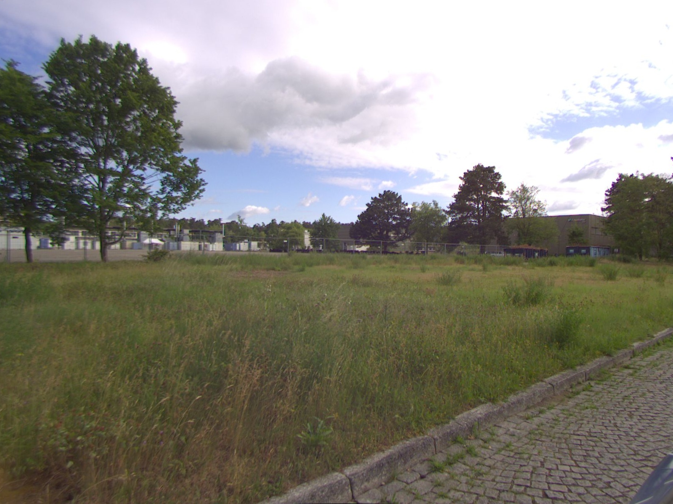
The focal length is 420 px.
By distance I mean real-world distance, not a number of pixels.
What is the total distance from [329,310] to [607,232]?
5121 cm

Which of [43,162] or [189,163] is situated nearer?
[43,162]

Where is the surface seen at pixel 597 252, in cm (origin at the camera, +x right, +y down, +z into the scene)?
(2749, 8, 4333)

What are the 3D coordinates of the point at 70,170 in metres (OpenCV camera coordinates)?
(-13.38, -3.95, 21.28)

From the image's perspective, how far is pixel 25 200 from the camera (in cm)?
2124

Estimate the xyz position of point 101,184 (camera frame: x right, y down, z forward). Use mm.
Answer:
(-12446, -3459, 22455)

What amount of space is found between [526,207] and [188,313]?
81.4 m

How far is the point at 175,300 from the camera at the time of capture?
759 centimetres

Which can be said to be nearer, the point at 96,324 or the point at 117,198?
the point at 96,324

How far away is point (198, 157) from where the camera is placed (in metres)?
25.4

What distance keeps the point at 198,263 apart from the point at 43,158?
28.8 ft

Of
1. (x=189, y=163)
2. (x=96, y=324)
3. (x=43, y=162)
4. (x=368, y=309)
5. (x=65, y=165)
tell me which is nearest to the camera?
(x=96, y=324)

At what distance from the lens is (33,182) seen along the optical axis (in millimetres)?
19109

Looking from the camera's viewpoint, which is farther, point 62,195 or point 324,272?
point 62,195

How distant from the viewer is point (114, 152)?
77.2ft

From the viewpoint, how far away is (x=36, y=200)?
76.2ft

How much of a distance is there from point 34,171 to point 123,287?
1157 centimetres

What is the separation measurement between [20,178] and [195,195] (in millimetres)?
8049

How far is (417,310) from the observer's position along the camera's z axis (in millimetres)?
7507

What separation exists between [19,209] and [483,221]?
72.0 meters

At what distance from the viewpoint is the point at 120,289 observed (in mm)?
10804

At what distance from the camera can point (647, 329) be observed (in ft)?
23.7

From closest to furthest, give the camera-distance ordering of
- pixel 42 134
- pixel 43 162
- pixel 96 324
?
pixel 96 324, pixel 42 134, pixel 43 162
